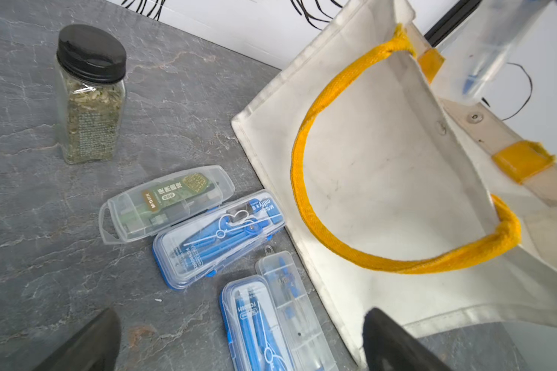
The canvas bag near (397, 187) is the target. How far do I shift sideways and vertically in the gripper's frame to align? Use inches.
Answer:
The gripper should go 6.3 inches to the right and 1.7 inches down.
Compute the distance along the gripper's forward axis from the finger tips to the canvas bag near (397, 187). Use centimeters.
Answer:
Around 16.7 centimeters to go.
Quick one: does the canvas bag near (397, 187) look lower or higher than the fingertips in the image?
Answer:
In the image, the canvas bag near (397, 187) appears higher than the fingertips.
